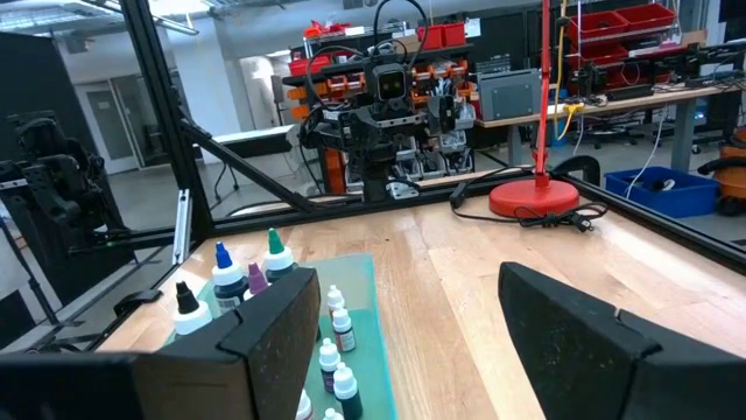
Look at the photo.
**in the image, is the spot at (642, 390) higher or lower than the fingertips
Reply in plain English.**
The spot at (642, 390) is lower in the image.

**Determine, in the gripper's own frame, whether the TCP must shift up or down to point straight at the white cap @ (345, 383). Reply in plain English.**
You'd move down.

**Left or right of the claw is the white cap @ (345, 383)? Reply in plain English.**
I'm going with left.

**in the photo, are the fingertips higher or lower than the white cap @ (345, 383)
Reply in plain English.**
The fingertips are higher in the photo.

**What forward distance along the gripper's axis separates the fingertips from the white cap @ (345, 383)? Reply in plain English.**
0.123 m forward.

